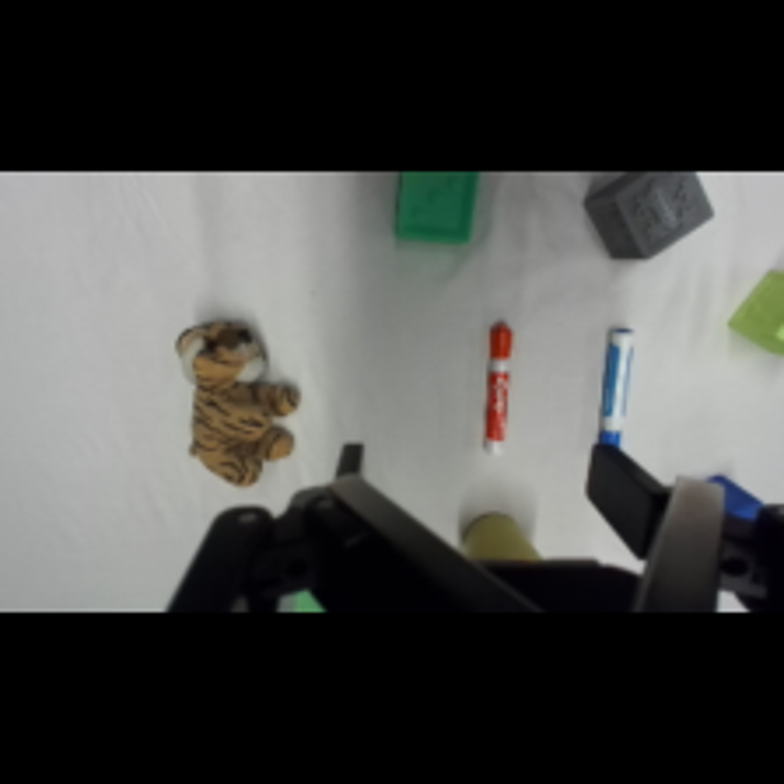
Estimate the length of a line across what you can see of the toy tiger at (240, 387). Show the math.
Actual size ≈ 13.5 cm
Opposite edges: (231, 321), (253, 480)
Size in the image = √((253 - 231)² + (480 - 321)²) = 161 px
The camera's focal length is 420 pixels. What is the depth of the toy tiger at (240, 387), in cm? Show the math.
Depth = focal length × actual size / size in the image = 420 × 13.5 / 161 = 35.2 cm
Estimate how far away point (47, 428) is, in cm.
41.2
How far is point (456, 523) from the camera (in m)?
0.458
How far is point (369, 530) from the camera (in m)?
0.092
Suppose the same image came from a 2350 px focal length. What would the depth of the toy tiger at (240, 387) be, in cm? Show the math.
Depth = focal length × actual size / size in the image = 2350 × 13.5 / 161 = 197.0 cm
